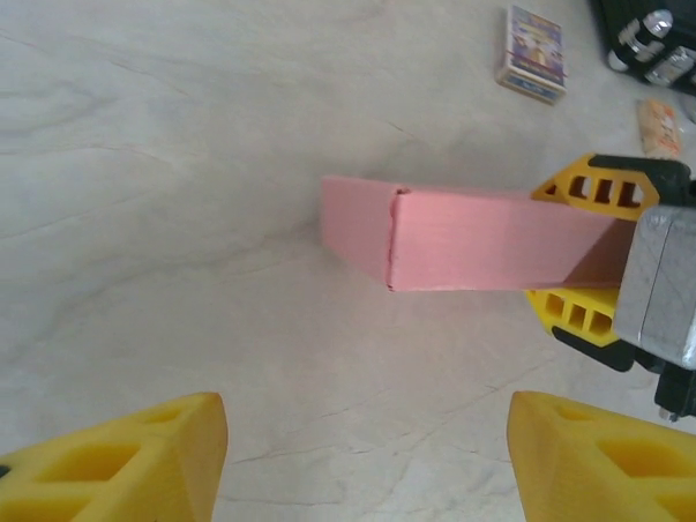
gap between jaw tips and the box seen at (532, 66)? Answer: ~38.0cm
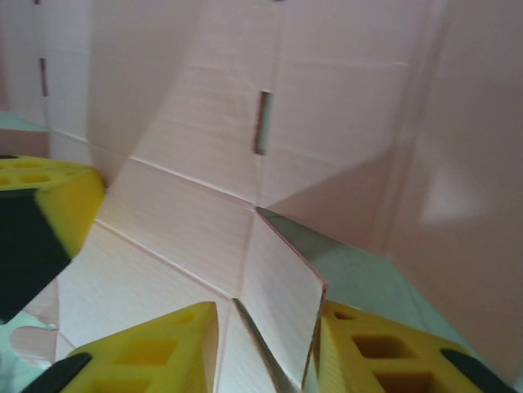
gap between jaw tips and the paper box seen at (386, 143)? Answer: ~6.0cm
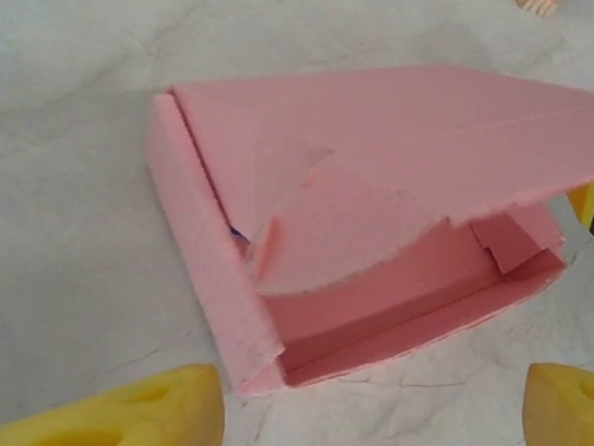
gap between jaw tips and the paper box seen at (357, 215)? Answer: ~3.3cm
